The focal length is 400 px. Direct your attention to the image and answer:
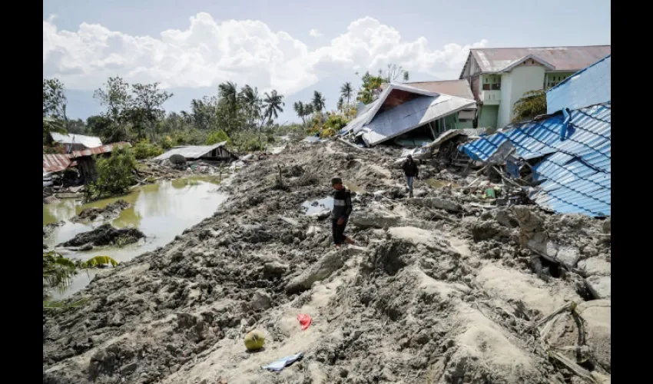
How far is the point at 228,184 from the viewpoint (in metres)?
22.6

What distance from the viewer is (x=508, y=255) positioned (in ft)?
22.9

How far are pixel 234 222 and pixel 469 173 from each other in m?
10.4

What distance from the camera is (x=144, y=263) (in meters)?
9.31

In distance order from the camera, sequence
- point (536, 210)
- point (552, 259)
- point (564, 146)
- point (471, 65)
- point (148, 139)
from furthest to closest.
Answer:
1. point (148, 139)
2. point (471, 65)
3. point (564, 146)
4. point (536, 210)
5. point (552, 259)

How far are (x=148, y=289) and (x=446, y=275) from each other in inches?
215

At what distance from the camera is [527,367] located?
9.86 feet

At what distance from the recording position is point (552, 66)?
26547 mm

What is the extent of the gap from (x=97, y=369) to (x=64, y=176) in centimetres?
2349

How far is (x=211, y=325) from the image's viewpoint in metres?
6.12

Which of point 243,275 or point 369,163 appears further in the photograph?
point 369,163

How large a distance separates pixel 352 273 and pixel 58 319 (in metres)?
5.10

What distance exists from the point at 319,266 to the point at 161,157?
2928 cm

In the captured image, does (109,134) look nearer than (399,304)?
No

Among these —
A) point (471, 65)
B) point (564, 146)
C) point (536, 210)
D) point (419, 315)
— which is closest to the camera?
point (419, 315)

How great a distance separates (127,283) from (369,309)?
5.41 meters

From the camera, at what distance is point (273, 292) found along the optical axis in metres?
7.00

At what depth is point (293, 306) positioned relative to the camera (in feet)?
19.8

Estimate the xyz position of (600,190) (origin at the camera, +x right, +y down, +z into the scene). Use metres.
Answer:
(6.99, -0.05, 10.12)

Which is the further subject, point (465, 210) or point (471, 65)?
point (471, 65)

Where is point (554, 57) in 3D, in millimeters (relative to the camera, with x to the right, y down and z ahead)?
(16092, -9471, 28016)

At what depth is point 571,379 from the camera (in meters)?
3.28

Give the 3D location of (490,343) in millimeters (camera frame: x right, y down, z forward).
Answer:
(1358, 1256, 3283)
